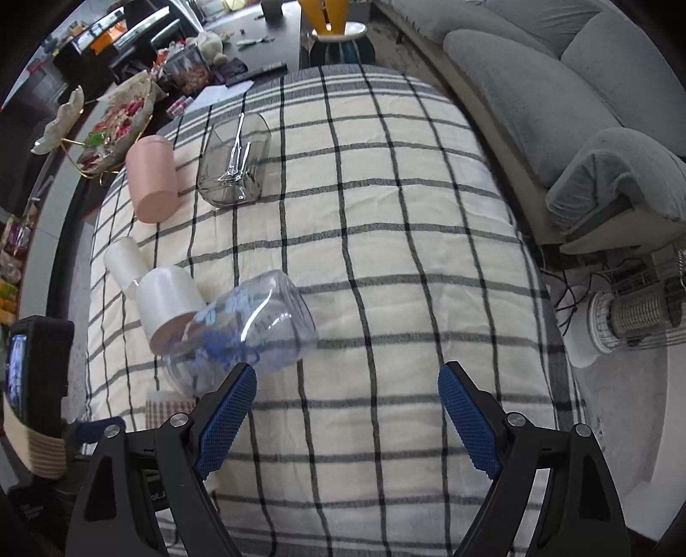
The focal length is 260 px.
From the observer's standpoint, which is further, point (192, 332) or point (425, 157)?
point (425, 157)

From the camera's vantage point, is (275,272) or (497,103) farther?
(497,103)

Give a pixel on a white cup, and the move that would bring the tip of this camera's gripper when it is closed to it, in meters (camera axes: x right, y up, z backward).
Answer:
[169,300], offset (-0.144, 0.032, -0.050)

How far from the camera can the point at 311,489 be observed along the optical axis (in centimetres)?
19.0

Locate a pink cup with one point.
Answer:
(152, 178)

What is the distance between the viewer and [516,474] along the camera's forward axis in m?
0.046

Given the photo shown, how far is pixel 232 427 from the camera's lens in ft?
0.273

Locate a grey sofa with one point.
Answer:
(558, 86)

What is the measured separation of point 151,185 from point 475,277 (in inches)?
13.89

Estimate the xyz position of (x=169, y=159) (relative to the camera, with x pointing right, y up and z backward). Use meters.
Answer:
(-0.223, 0.170, -0.245)

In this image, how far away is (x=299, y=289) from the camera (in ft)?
0.760

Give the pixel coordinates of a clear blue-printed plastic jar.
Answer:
(249, 330)

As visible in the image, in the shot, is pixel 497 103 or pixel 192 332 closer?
pixel 192 332

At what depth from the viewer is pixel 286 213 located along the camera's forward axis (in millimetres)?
250

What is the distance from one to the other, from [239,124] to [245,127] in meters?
0.012

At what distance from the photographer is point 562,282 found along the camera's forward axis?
0.655m

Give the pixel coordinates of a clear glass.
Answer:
[236,161]

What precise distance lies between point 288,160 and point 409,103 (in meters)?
0.176

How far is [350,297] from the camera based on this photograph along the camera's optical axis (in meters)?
0.226

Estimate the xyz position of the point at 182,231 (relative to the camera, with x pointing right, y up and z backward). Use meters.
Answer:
(-0.192, 0.074, -0.260)

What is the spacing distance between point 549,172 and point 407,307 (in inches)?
19.92

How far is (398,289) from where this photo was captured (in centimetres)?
22.4
